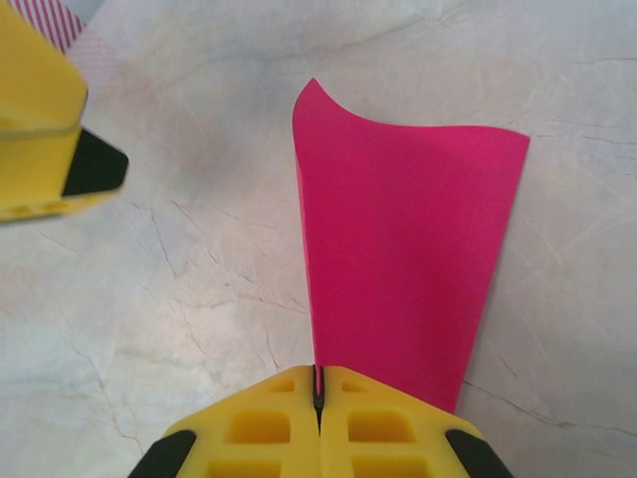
Input: The distance from the gripper fingertips to the paper at (405, 204) is what?
Output: roughly 80 mm
